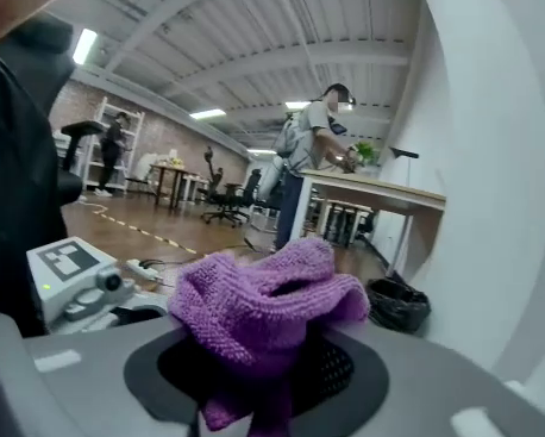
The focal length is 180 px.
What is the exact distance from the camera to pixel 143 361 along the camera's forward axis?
45 mm

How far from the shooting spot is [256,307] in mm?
68

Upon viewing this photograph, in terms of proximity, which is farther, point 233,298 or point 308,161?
point 308,161

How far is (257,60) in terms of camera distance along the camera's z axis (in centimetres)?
207.7

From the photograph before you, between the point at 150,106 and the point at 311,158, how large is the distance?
3725 millimetres

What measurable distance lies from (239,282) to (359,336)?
0.191ft

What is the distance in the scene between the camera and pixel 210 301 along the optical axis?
7.4 centimetres

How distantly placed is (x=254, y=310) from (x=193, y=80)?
12.339 ft

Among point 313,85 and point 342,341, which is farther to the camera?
point 313,85

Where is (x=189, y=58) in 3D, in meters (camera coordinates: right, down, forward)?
(-1.244, -2.487, 2.099)

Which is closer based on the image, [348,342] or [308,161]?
[348,342]

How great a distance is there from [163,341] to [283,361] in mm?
59

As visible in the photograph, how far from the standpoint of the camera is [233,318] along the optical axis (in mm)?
69

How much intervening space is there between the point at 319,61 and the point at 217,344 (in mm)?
2764

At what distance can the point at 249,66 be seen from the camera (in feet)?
7.039

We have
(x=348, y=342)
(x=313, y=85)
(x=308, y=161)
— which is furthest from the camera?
(x=313, y=85)

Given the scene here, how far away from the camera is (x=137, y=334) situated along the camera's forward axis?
0.057 metres

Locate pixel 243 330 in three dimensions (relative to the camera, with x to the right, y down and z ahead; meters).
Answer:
(-0.012, 0.048, 0.070)

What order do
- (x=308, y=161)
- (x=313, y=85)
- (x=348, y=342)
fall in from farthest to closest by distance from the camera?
(x=313, y=85) → (x=308, y=161) → (x=348, y=342)

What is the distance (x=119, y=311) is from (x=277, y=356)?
18.8 cm

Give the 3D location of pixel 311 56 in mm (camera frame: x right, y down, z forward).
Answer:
(503, -2005, 1791)

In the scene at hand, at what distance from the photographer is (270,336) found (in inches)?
2.75

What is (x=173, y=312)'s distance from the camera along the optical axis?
75mm
